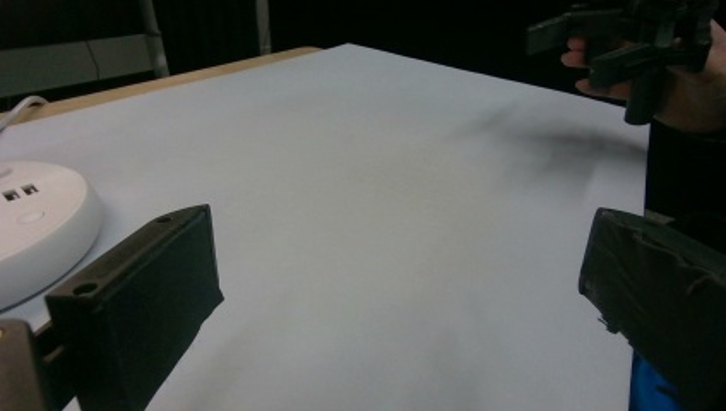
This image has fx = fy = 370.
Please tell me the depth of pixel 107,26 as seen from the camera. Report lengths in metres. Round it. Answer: 1.33 m, roughly.
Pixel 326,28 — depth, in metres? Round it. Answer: Depth: 1.14 m.
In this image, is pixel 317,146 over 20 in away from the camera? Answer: no
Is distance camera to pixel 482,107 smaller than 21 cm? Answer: no
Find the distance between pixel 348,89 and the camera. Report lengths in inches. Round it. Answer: About 19 in from the camera.
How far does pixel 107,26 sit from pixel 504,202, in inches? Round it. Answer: They're about 63 in apart.
